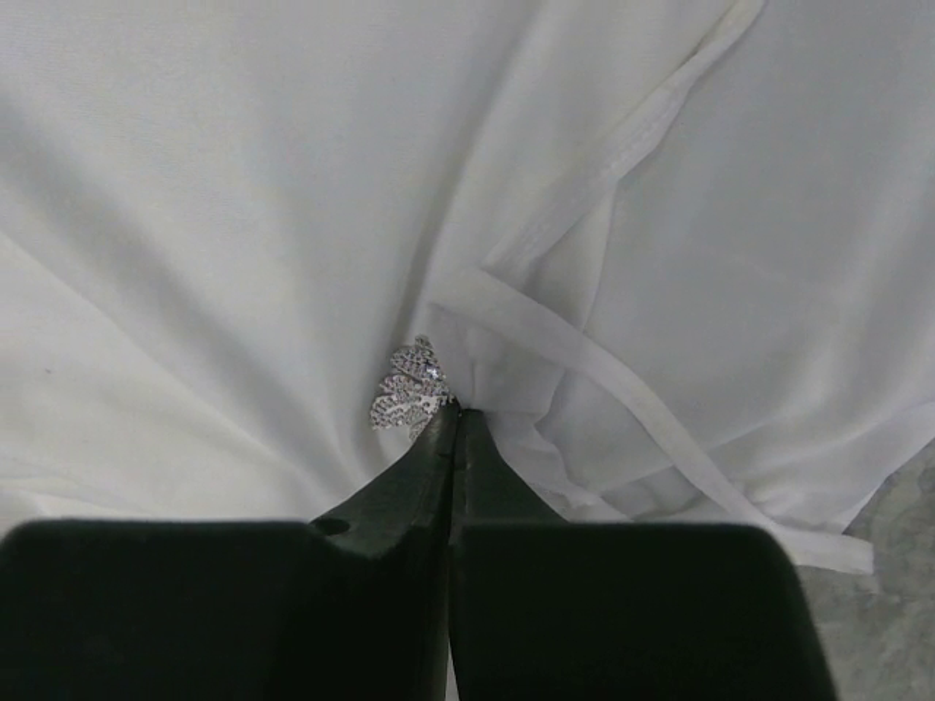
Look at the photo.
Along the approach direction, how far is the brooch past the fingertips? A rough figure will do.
6 millimeters
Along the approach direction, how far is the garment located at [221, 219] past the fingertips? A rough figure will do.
21 millimeters
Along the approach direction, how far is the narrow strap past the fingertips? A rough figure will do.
9 millimeters
